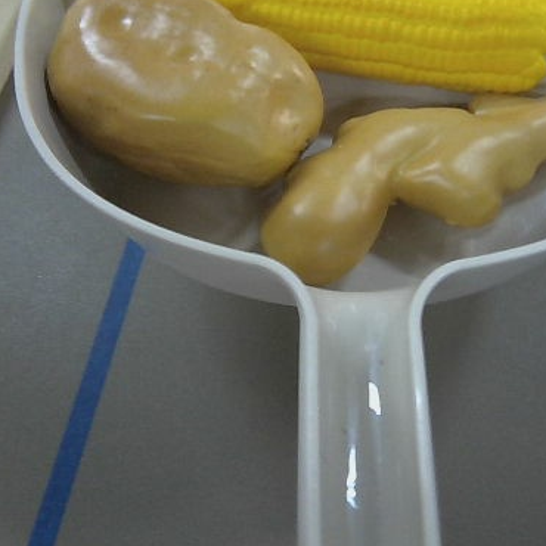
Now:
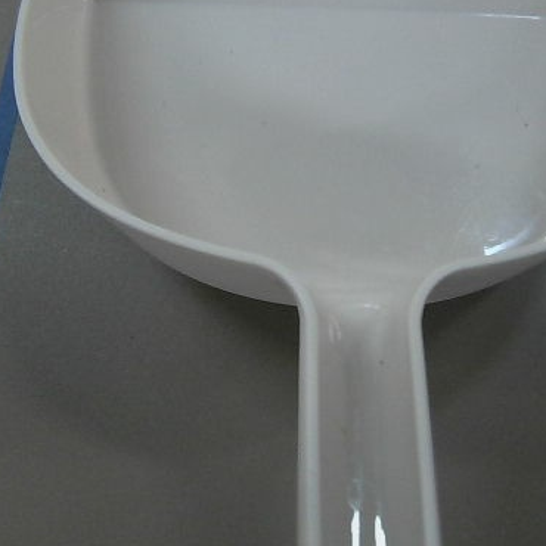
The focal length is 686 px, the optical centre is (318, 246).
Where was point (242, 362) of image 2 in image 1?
hidden
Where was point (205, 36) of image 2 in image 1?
hidden
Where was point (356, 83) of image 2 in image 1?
hidden
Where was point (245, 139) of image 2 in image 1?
hidden
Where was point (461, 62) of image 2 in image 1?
out of view
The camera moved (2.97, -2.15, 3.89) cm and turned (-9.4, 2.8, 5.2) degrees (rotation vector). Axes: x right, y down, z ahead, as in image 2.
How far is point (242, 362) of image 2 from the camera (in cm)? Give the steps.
Match in image 1: hidden, so can't triangulate
Estimated depth ≈ 25.1 cm
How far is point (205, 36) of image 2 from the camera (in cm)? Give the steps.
Match in image 1: hidden, so can't triangulate
Estimated depth ≈ 27.0 cm
